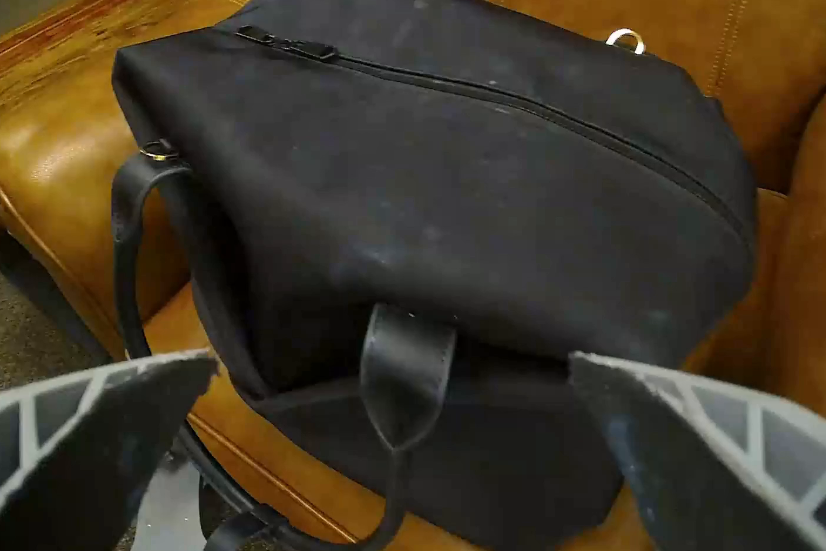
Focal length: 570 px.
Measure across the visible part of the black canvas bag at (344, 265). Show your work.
True span: about 36.0 cm
Edge pixels: (115, 295), (755, 213)
Span in the image = sqrt((755 - 115)^2 + (295 - 213)^2) = 645 px
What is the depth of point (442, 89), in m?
0.313
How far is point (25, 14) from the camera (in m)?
2.600
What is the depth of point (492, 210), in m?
0.249
